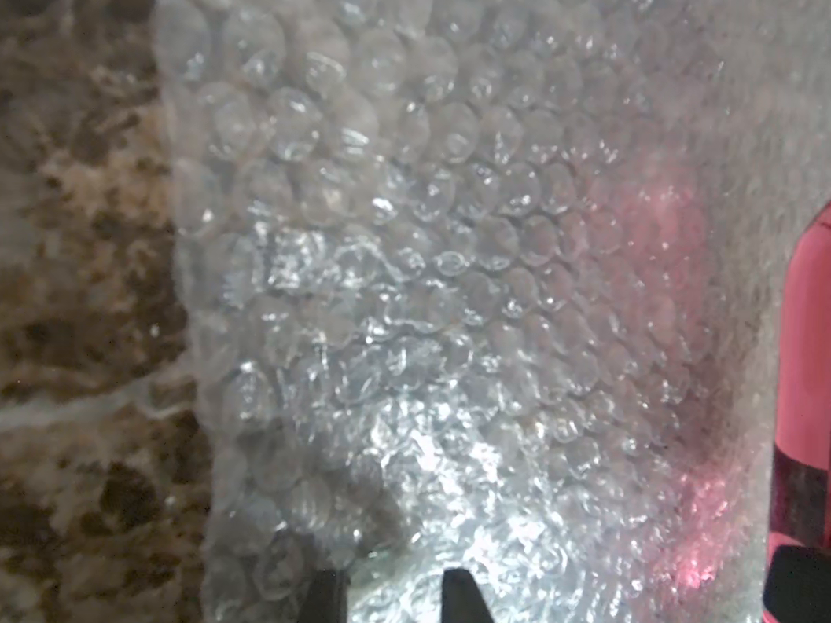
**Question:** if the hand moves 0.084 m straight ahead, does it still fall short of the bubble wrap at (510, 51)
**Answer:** No.

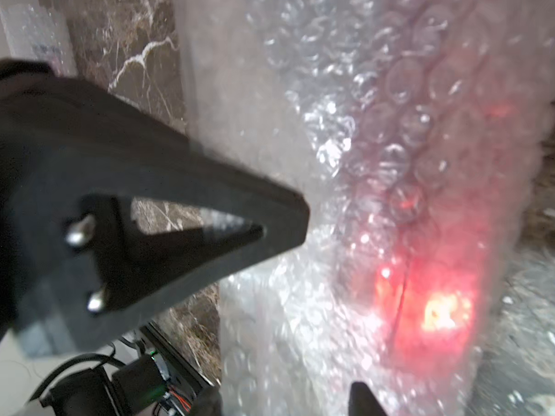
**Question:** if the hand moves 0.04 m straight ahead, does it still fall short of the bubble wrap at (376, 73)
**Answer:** Yes.

